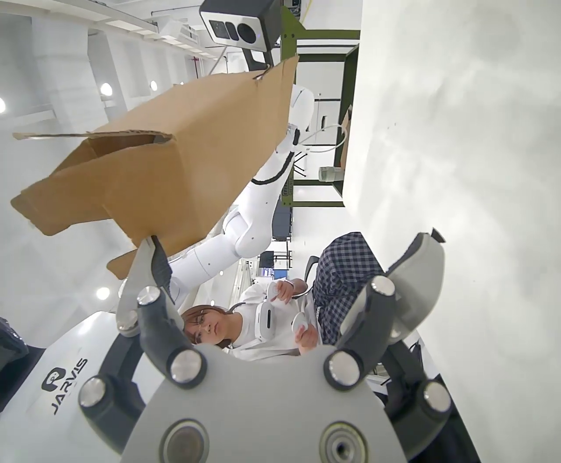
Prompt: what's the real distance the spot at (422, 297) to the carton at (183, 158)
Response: ~0.124 metres

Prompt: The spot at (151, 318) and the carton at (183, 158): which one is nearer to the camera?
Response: The spot at (151, 318) sits closer.

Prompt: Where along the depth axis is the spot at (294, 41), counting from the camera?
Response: I'd say 0.672 metres.

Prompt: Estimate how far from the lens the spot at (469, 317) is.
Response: Around 0.201 metres.

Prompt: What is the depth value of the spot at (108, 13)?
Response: It's 3.185 metres away.

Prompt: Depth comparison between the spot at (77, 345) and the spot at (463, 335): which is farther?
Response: Farther: the spot at (77, 345)

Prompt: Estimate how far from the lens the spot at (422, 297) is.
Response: 0.078 metres or so.

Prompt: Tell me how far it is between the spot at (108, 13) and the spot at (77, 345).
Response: Around 5.335 metres, point to point.

